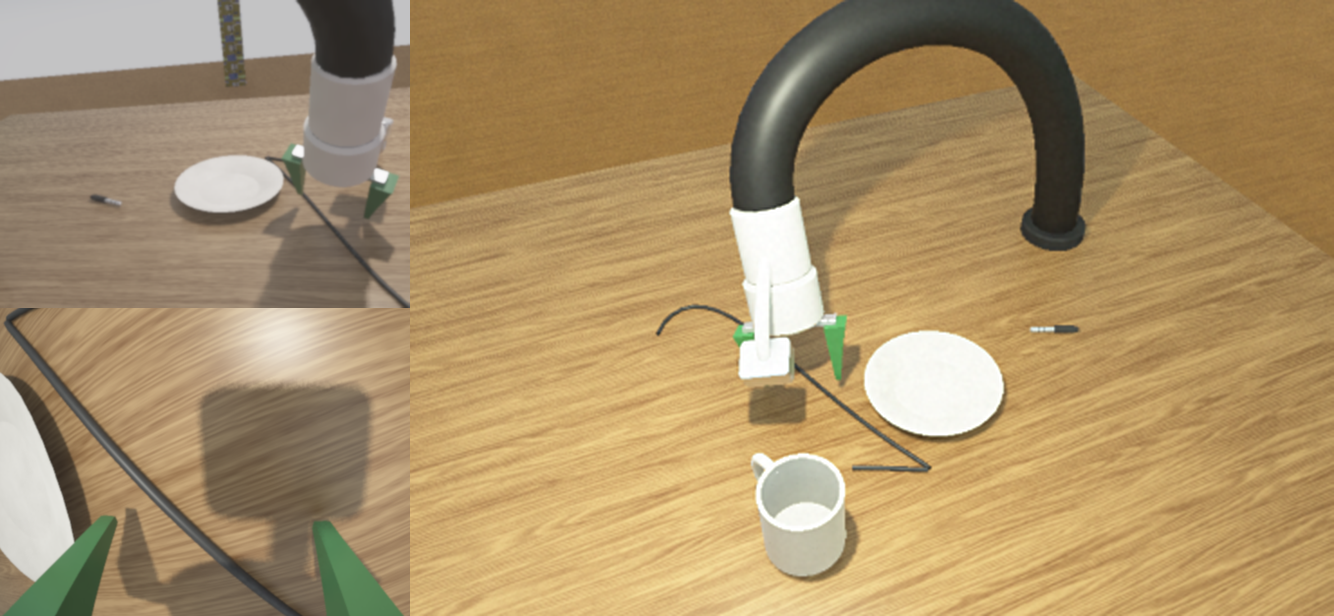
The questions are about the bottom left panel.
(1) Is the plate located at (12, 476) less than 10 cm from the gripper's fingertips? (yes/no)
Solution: no
